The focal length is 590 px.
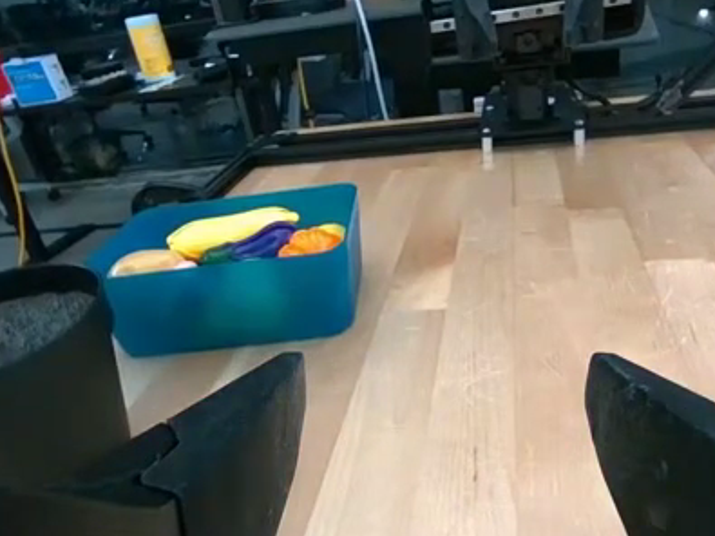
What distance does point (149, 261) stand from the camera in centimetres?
41.9

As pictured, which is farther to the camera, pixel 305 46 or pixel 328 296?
pixel 305 46

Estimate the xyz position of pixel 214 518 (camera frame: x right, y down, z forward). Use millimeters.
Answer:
(-16, 29, 67)

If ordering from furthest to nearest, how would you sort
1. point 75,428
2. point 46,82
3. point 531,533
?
point 46,82 > point 75,428 > point 531,533

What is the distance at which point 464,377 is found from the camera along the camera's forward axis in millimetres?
340

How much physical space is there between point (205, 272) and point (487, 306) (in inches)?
7.46

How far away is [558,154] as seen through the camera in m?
0.644

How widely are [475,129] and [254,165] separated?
0.291 metres

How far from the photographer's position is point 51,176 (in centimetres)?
378.1

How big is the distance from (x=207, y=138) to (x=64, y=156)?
900mm

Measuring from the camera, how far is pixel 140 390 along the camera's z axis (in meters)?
0.388

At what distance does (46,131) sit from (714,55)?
3893 mm

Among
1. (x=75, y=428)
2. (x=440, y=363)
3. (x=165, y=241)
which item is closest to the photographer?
(x=75, y=428)

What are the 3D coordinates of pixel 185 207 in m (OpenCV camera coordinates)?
(-0.141, -0.050, 0.493)

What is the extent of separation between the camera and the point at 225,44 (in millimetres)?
1122

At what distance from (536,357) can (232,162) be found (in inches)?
20.85

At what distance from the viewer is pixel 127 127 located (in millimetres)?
3737

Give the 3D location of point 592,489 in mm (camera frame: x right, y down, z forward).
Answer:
(106, 100, 255)

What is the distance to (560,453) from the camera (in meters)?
0.277

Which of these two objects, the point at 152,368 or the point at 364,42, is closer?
the point at 152,368

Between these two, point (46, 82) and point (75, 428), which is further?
point (46, 82)

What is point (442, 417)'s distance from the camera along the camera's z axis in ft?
1.031

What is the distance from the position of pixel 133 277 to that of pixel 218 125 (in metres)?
3.464
